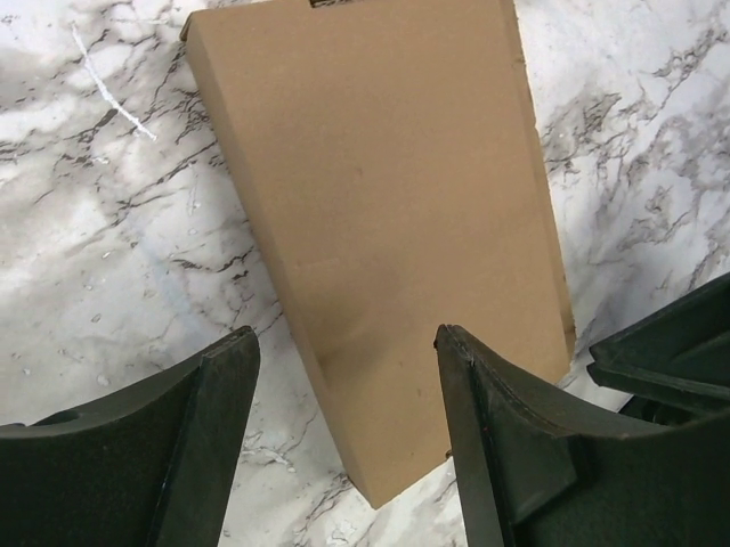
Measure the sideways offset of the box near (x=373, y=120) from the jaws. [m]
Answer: Right: 0.009 m
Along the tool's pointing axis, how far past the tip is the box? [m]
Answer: About 0.074 m
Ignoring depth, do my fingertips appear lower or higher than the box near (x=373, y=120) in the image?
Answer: Lower
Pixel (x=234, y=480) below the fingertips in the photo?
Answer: Yes
